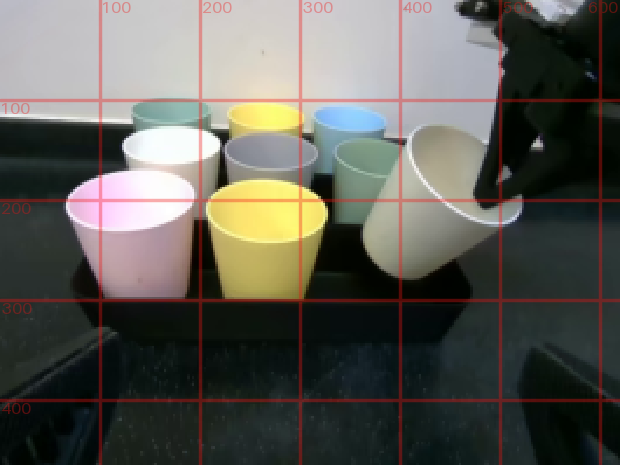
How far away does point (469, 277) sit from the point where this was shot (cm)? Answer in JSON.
{"answer_cm": 36.2}

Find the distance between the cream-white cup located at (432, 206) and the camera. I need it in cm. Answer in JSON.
{"answer_cm": 22.7}

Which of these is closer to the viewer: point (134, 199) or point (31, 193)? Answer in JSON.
{"answer": "point (134, 199)"}

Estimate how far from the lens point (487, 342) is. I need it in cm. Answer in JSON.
{"answer_cm": 29.9}

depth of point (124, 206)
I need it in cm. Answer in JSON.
{"answer_cm": 27.2}

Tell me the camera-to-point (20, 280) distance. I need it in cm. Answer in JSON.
{"answer_cm": 30.7}

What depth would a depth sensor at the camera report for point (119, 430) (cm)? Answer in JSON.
{"answer_cm": 22.0}

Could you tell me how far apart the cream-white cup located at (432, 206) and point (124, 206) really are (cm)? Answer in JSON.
{"answer_cm": 19.3}

